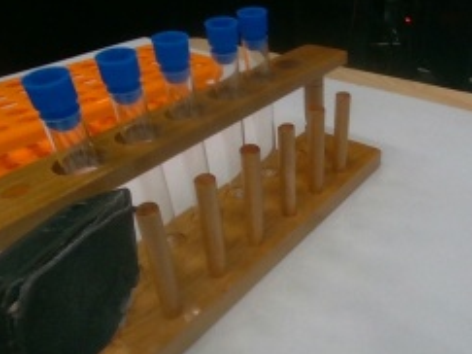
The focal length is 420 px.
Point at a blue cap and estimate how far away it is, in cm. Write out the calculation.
Pixel: (117, 61)
Opposite edges: (113, 47), (124, 92)
Span in pixels = sqrt((124 - 113)^2 + (92 - 47)^2) = 46 px
Actual span ≈ 2.0 cm
Distance from the camera = focal length * actual span / span in pixels = 420 * 2.0 / 46 = 18.3 cm
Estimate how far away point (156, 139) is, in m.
0.193
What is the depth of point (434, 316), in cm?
20.9
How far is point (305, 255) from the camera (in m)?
0.248
